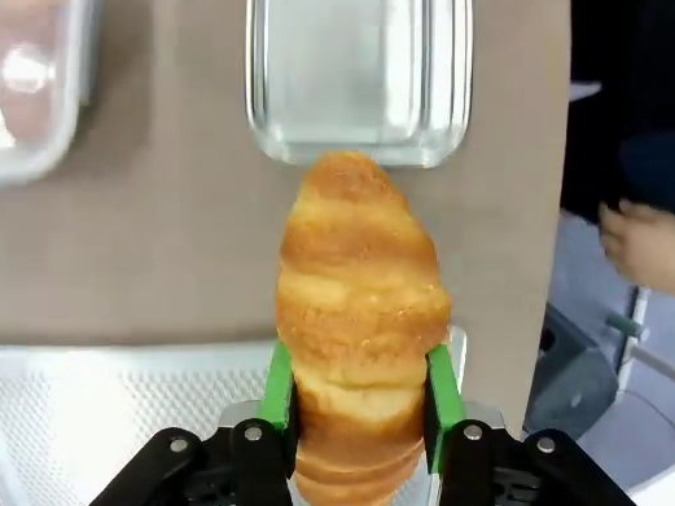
Point (244, 391) is how far from the camera?
(A) 0.329 metres (B) 0.709 metres
Answer: (A) 0.329 metres
Can you tell how far point (161, 385) is from the camera?
(A) 0.313 metres (B) 0.617 metres (C) 1.214 metres
Answer: (A) 0.313 metres
What distance separates point (162, 505) from the camera?
(A) 0.038 metres (B) 0.184 metres (C) 0.084 metres (D) 0.017 metres
Answer: (C) 0.084 metres
Need depth of point (255, 105) from the camera.
(A) 0.245 metres (B) 0.506 metres
Answer: (A) 0.245 metres
What's the 3D distance point (162, 505) to point (411, 392)?
(A) 0.070 metres (B) 0.120 metres
Answer: (A) 0.070 metres
